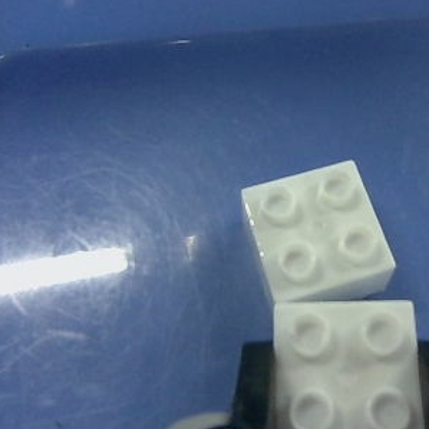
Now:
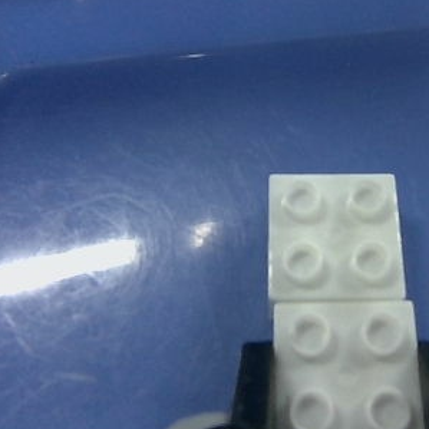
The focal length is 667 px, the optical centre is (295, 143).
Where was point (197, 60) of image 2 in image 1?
[185, 46]
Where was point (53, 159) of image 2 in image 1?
[48, 137]
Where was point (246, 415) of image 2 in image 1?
on the gripper
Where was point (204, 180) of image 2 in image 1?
[191, 157]
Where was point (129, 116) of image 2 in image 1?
[121, 98]
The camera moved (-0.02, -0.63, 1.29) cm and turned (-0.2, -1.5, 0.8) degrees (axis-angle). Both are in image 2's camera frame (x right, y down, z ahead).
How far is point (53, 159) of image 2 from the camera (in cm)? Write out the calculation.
In image 1: (48, 137)
Lens distortion: small
With the camera's turn undone = (48, 137) rotated by (0.2, 1.5, -0.8) degrees = (68, 138)
Shift in y = 138 - 159 = -21 px
Pixels from centre = 138 - 143 = -5 px
Depth = (focal length * move down - pixels from centre * move ahead) / shift = (667 * (-0.63) - (-5) * 1.29) / (-21) = (-420.21 - (-6.45)) / (-21) = -413.76 / (-21) = 19.7 cm
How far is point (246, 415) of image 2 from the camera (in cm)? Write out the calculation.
In image 1: it moves with the camera, so can't triangulate
Estimated depth ~ 12.4 cm
